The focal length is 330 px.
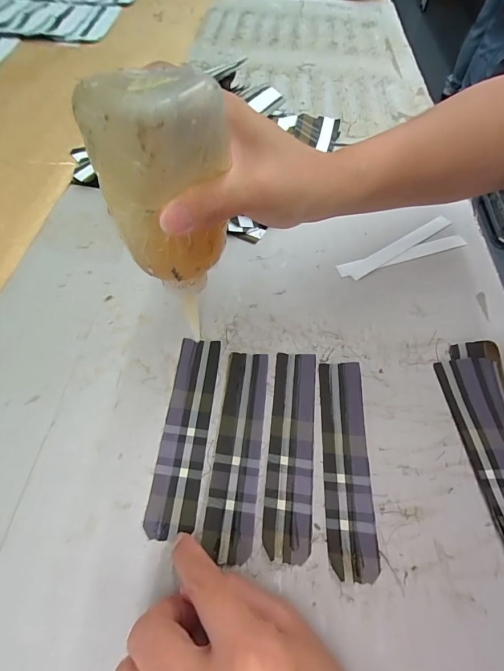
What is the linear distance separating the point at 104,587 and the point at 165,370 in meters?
0.139

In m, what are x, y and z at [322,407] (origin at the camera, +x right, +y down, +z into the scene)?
(0.054, 0.055, 0.255)

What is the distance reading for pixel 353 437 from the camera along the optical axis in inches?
9.51

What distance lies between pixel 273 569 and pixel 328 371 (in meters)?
0.139

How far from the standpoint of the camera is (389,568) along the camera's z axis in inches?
7.89

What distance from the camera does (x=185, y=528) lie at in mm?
209

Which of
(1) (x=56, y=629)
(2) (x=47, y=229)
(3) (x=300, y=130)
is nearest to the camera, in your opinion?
(1) (x=56, y=629)

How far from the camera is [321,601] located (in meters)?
0.192

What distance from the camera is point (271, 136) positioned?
7.29 inches

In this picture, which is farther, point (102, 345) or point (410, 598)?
point (102, 345)

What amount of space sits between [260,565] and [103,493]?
0.359 feet

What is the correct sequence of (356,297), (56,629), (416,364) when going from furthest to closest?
1. (356,297)
2. (416,364)
3. (56,629)

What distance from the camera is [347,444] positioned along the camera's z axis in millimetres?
239

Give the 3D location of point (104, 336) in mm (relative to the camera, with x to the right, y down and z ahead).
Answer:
(-125, 1, 281)

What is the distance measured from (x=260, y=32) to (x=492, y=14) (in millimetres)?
1579

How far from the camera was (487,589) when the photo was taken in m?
0.194

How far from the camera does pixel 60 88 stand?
0.480m

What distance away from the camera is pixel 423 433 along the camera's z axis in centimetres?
24.4

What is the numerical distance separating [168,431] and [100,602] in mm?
101

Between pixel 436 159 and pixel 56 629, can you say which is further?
pixel 436 159

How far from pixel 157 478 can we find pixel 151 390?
0.064 m

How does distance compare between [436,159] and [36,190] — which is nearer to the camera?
[436,159]

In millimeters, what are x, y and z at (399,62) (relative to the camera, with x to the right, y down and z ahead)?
(256, -472, 576)
